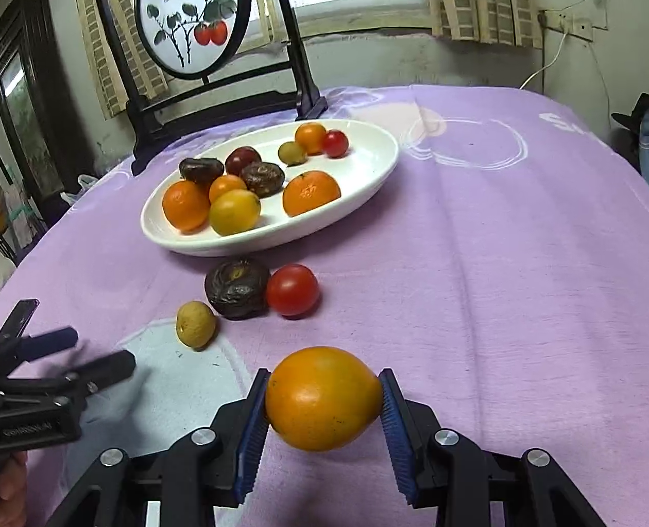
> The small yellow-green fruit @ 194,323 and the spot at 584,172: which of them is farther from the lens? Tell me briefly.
The spot at 584,172 is further away.
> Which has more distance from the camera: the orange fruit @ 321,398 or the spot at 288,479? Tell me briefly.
The spot at 288,479 sits farther back.
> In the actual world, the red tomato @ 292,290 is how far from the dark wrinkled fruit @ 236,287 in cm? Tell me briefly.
3.7 centimeters
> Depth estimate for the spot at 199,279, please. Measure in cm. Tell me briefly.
Roughly 22.9 centimeters.
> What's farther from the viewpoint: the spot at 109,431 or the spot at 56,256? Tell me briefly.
The more distant is the spot at 56,256.
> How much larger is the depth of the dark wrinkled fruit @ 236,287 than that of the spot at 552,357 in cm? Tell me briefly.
Approximately 5.9 centimeters.
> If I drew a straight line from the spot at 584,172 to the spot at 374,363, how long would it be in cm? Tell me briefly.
Straight line: 30.1 centimeters.
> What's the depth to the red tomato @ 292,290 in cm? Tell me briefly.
17.5 centimeters, roughly.
